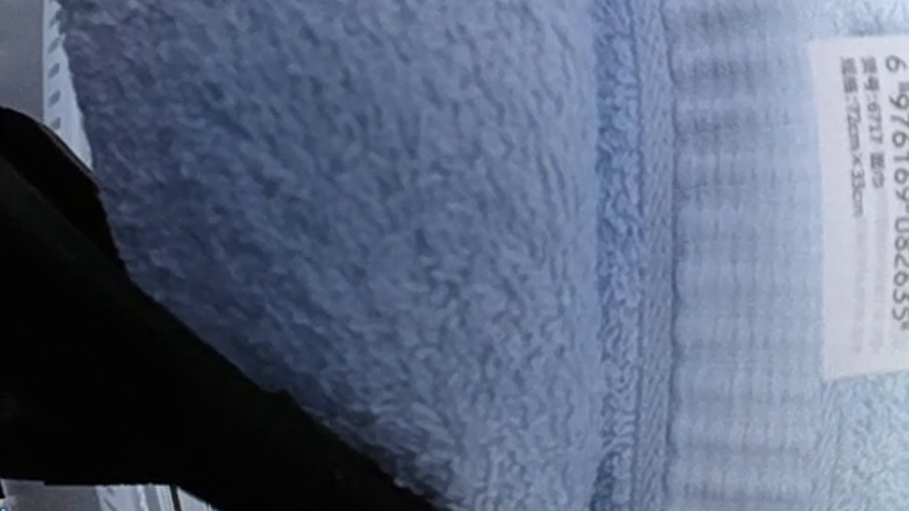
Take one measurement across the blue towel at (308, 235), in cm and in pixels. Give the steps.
Real size ≈ 5.7 cm
Endpoints: (118, 240), (595, 228)
Size in pixels = sqrt((595 - 118)^2 + (240 - 228)^2) = 477 px
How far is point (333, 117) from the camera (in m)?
0.063
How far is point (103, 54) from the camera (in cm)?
6.1
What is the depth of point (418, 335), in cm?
6.6
